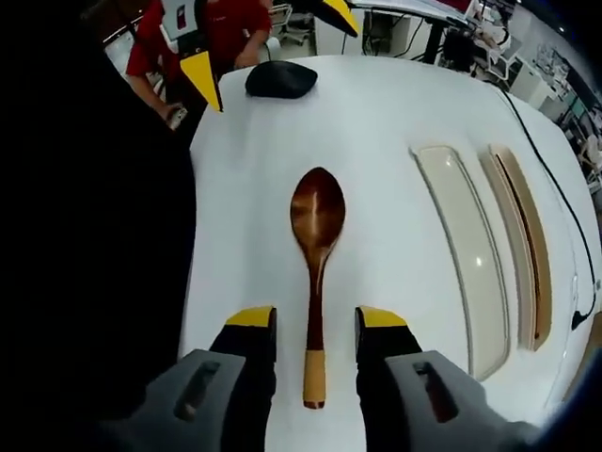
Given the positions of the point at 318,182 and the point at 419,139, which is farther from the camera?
the point at 419,139

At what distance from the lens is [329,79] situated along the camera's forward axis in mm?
222

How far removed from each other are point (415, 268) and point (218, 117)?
275 millimetres

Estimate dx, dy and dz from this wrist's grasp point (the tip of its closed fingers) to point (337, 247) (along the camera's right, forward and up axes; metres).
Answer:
(0.008, 0.017, 0.036)

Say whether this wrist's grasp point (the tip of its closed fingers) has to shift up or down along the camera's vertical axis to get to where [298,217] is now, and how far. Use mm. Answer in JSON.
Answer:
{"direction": "up", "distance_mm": 57}

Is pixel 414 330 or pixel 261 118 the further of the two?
pixel 261 118

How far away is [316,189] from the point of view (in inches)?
5.69

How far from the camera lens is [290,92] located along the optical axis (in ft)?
0.66

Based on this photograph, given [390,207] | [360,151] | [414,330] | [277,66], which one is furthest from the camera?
[277,66]

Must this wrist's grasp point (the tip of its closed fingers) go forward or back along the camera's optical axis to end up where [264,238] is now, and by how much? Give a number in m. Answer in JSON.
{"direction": "forward", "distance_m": 0.024}

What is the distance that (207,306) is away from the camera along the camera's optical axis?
0.445 feet

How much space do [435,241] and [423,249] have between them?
0.01m

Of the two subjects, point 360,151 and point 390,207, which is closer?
point 390,207

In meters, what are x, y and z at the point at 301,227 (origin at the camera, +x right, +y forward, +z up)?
(-0.007, 0.142, -0.005)

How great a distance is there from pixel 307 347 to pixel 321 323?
2.0cm

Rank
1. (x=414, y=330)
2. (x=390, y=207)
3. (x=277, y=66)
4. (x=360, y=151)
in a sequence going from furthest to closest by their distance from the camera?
1. (x=277, y=66)
2. (x=360, y=151)
3. (x=390, y=207)
4. (x=414, y=330)

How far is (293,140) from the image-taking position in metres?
0.18

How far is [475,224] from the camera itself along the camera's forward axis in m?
0.14

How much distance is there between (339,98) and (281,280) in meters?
0.21

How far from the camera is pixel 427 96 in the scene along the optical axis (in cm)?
20.3

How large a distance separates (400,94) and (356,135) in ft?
0.36

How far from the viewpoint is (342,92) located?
0.685 feet

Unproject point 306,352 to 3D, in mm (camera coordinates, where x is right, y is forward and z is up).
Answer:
(-3, 115, -90)

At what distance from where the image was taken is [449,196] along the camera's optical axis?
0.15 meters

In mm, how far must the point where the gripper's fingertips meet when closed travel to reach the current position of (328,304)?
5

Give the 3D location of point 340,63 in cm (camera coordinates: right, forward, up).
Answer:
(4.7, 24.1, 24.8)

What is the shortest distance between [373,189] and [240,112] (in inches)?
7.31
